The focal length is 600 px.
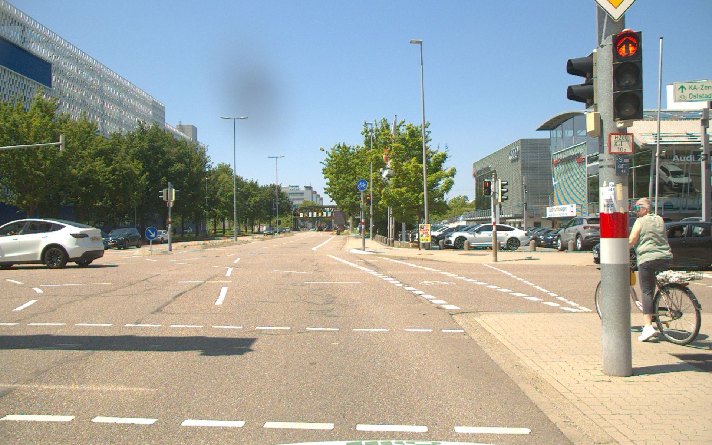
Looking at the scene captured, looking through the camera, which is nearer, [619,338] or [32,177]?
[619,338]

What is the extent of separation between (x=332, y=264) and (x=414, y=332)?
13447 millimetres

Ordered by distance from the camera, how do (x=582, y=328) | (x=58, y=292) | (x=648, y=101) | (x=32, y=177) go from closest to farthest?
1. (x=648, y=101)
2. (x=582, y=328)
3. (x=58, y=292)
4. (x=32, y=177)

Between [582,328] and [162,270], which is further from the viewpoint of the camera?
[162,270]

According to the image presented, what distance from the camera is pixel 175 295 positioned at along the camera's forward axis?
39.7ft

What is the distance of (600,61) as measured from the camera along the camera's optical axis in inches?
246

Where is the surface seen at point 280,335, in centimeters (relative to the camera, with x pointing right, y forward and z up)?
(-108, 793, -147)

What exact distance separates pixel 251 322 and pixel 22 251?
1430 cm

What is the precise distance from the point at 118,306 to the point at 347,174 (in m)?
53.5

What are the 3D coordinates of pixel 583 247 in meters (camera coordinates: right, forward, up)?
(10.27, 27.81, -1.26)

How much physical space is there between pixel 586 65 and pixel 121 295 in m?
9.76

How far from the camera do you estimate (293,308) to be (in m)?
10.6

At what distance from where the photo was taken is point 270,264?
2172 cm

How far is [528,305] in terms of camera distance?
1079cm

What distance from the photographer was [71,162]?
5420 cm

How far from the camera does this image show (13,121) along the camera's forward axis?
50697 millimetres

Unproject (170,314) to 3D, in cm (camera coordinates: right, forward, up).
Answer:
(-308, 964, -147)

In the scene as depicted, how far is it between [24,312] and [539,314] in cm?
845

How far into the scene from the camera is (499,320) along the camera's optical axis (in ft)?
29.8

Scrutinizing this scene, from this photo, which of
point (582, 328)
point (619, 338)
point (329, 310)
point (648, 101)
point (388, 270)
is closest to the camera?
point (648, 101)

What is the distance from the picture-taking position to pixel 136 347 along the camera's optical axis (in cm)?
717

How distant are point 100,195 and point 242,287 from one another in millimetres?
59853
